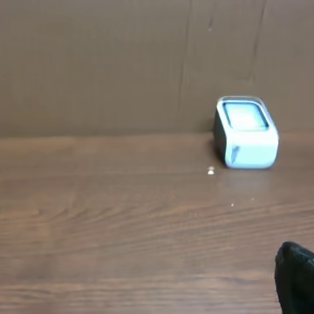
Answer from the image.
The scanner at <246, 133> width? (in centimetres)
11.1 cm.
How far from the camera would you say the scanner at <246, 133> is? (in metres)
0.484 m.
